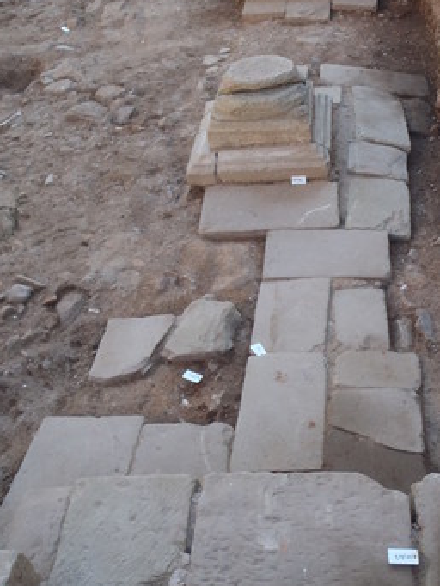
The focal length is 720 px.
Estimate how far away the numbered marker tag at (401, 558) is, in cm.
240.0
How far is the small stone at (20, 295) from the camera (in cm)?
428.1
